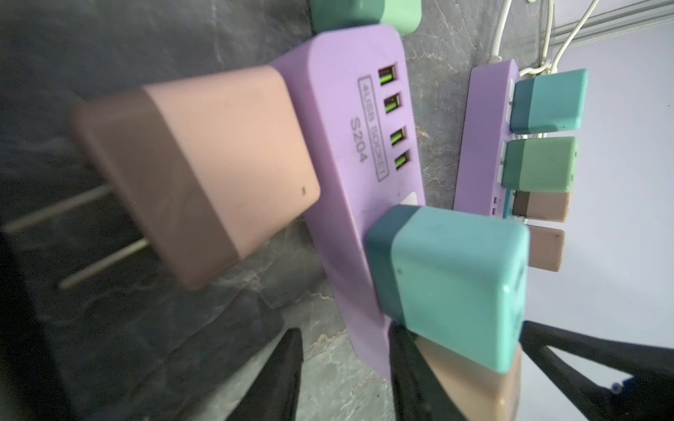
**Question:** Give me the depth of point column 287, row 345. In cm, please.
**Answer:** About 8.0 centimetres from the camera.

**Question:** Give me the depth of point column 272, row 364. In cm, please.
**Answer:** About 7.2 centimetres from the camera.

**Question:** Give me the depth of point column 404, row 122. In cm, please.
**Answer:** About 9.8 centimetres from the camera.

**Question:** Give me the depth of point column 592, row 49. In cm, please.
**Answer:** About 55.0 centimetres from the camera.

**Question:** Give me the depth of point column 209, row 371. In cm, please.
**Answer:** About 8.4 centimetres from the camera.

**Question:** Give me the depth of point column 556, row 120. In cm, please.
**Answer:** About 19.2 centimetres from the camera.

